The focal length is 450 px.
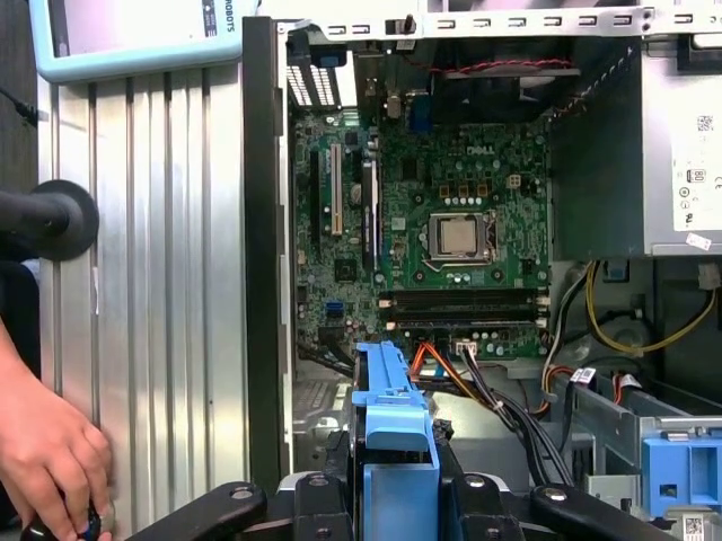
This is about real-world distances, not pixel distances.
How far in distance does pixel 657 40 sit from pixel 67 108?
20.81 inches

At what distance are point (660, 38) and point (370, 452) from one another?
1.051ft

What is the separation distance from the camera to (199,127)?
455mm

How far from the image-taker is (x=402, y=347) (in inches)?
16.72

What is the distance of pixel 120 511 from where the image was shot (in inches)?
18.06

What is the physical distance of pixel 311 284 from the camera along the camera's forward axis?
0.432 m

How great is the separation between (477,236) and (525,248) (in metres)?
0.049

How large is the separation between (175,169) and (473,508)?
0.447 m

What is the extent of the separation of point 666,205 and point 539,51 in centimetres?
13.0

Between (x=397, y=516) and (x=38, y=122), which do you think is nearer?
(x=397, y=516)

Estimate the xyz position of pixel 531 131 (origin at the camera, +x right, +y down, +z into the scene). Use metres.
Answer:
(0.165, -0.140, 0.429)

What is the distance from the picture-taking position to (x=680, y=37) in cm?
28.1

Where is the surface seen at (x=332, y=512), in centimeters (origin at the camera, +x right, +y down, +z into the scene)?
(-0.6, 5.0, 9.4)

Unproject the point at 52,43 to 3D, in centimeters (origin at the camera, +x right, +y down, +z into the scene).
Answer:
(-30.0, -22.5, 42.8)

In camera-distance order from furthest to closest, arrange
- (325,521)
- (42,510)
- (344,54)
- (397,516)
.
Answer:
(42,510)
(344,54)
(397,516)
(325,521)

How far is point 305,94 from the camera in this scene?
0.395 meters

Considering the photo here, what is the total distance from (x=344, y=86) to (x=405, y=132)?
0.256ft

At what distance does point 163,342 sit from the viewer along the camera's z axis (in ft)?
1.494

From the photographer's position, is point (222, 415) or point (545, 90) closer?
point (545, 90)

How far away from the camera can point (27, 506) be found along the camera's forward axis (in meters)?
0.417

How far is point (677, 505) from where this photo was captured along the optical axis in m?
0.282

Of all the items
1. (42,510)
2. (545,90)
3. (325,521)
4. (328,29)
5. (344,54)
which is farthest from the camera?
(42,510)

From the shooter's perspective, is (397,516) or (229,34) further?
(229,34)
